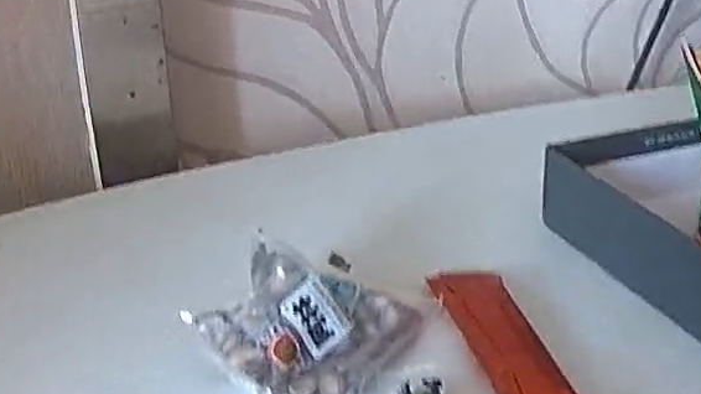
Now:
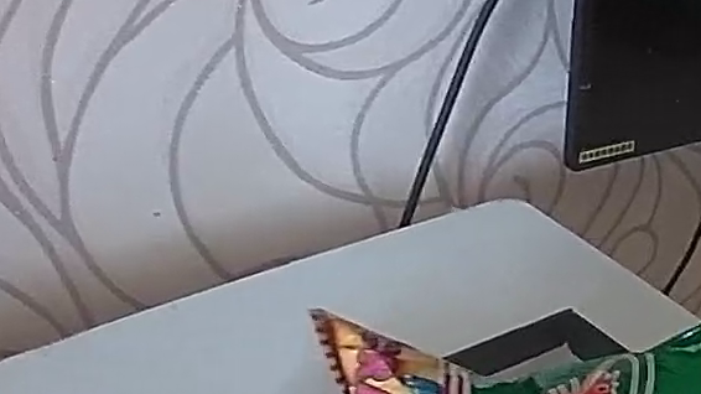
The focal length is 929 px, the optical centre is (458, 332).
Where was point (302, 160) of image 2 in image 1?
[548, 53]
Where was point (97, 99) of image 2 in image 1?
out of view
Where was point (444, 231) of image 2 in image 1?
[668, 94]
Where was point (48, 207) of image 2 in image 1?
[367, 58]
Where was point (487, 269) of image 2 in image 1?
out of view
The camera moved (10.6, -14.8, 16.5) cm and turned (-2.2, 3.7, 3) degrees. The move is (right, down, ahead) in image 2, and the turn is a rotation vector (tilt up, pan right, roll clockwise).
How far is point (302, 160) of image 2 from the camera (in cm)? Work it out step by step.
Same point in image 1: (548, 53)
Lens distortion: too large to triangulate
Depth by eye ~ 54.2 cm
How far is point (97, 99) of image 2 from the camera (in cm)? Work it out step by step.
Same point in image 1: out of view, so can't triangulate
Depth by eye ~ 45.6 cm
